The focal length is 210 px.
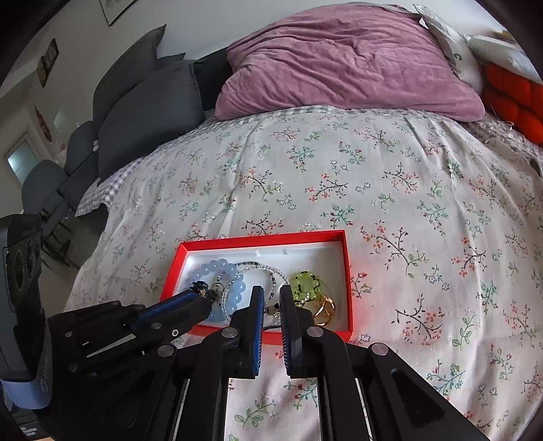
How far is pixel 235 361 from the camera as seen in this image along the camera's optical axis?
0.068 metres

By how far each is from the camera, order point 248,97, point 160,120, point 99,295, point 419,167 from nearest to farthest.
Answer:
1. point 419,167
2. point 99,295
3. point 248,97
4. point 160,120

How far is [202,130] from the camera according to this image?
0.589 metres

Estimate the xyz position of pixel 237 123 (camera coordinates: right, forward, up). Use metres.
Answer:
(-0.087, 0.457, 0.284)

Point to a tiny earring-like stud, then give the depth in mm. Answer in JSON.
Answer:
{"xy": [272, 309], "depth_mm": 169}

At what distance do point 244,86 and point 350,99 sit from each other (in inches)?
11.33

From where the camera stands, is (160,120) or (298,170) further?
(160,120)

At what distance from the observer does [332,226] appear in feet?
0.795

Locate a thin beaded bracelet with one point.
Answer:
(267, 269)

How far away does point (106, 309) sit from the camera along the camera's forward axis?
0.113 m

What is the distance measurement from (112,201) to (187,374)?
0.770m

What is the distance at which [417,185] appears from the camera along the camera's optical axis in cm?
23.8

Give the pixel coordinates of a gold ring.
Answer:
(327,308)

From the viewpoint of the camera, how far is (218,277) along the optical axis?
202 millimetres

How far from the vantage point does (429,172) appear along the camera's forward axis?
23.3 centimetres

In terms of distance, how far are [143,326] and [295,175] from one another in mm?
273

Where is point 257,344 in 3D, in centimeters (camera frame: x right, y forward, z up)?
(-0.6, 7.4, -4.1)

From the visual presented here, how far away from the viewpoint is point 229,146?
0.387 meters

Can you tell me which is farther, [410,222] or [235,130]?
[235,130]

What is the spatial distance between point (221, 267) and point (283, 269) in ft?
0.203
